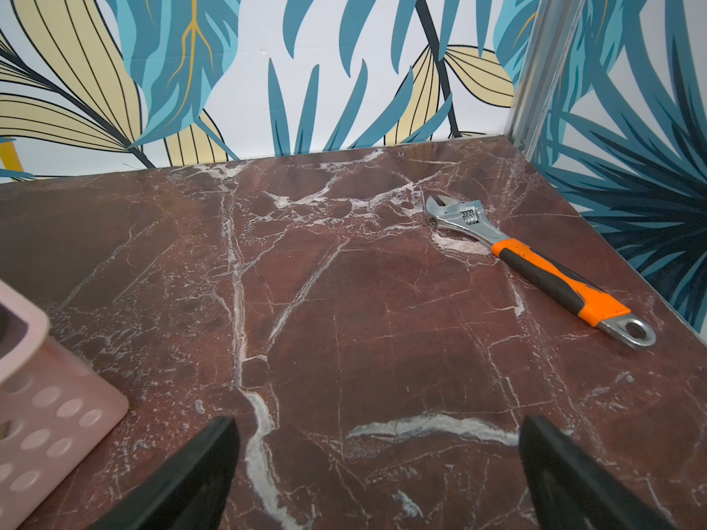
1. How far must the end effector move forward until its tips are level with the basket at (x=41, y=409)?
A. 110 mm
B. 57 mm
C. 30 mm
C
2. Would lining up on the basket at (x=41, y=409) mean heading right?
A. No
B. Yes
A
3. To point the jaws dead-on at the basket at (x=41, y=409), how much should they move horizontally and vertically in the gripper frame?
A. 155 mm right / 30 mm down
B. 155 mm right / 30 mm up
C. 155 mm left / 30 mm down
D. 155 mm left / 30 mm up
C
